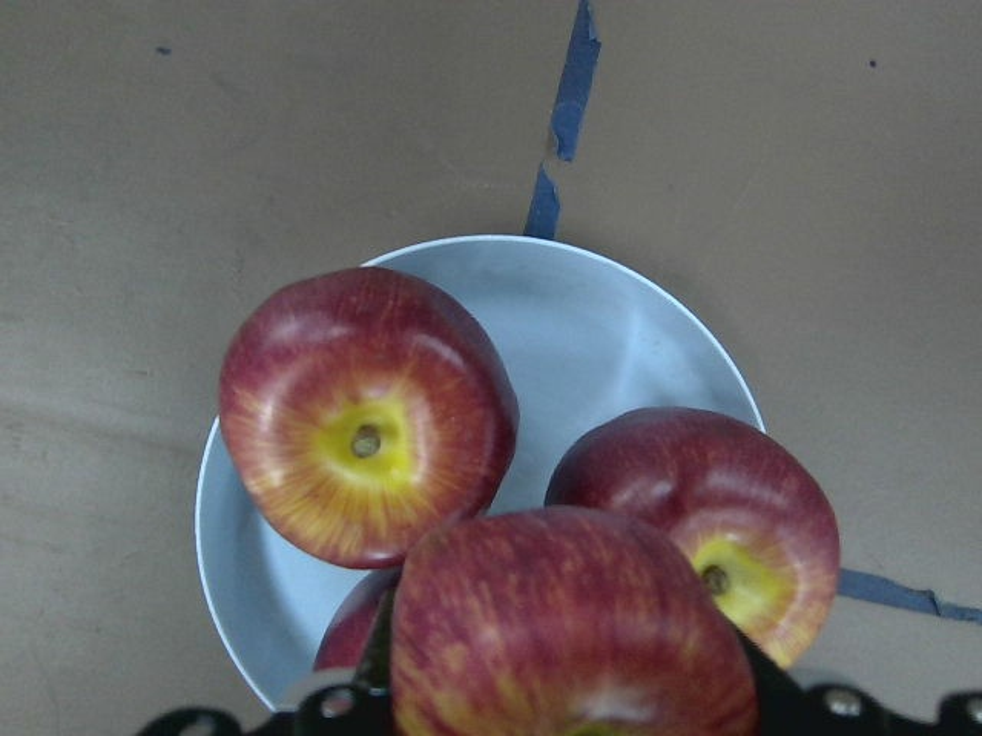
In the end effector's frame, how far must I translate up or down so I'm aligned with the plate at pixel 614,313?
up: 70 mm
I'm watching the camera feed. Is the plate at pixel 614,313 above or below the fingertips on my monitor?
above
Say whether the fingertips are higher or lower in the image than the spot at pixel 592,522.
lower
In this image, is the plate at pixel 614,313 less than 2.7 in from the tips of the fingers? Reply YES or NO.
NO
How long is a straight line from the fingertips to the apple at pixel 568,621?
58 mm
